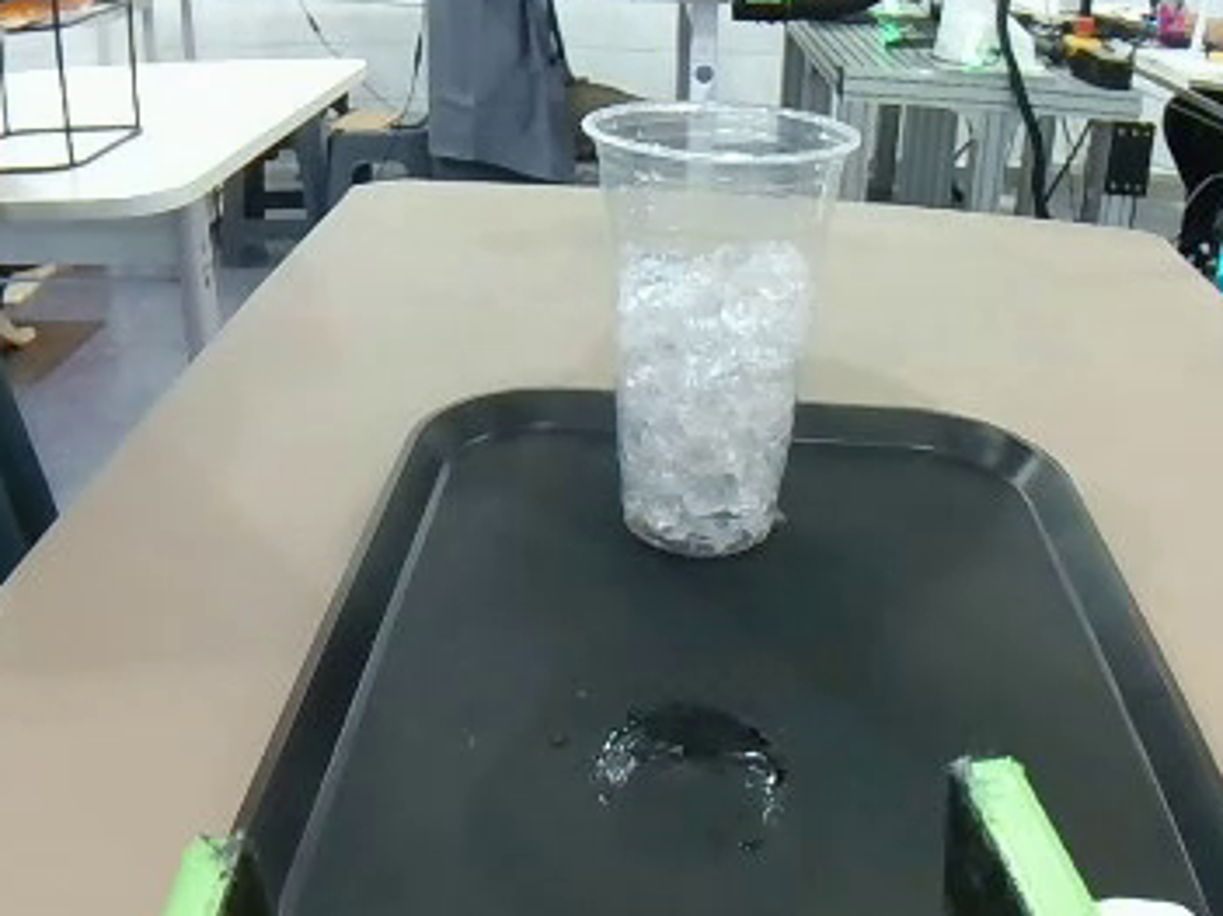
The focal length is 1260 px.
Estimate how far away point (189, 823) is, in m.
0.32
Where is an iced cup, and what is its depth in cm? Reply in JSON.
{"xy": [722, 193], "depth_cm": 37.5}
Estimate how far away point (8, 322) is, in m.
3.01
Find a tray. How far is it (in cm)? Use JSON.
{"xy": [538, 893], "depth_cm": 30.4}
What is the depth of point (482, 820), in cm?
32.7
